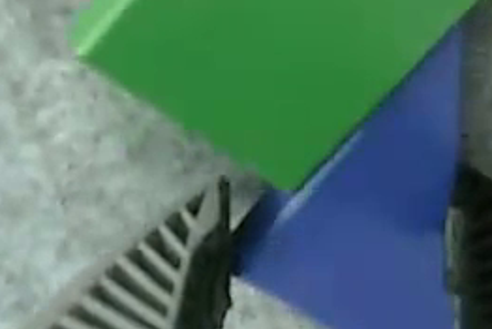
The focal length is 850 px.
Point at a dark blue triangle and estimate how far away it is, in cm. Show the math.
Location: (369, 232)
Endpoints: (265, 200), (447, 206)
Apparent size = sqrt((447 - 265)**2 + (206 - 200)**2) = 182 px
Physical size ~ 2.5 cm
Depth = focal length * physical size / apparent size = 850 * 2.5 / 182 = 11.7 cm
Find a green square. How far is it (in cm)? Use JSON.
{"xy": [276, 17], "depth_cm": 9.6}
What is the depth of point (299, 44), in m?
0.098
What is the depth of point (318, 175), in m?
0.111
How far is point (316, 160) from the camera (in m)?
0.108
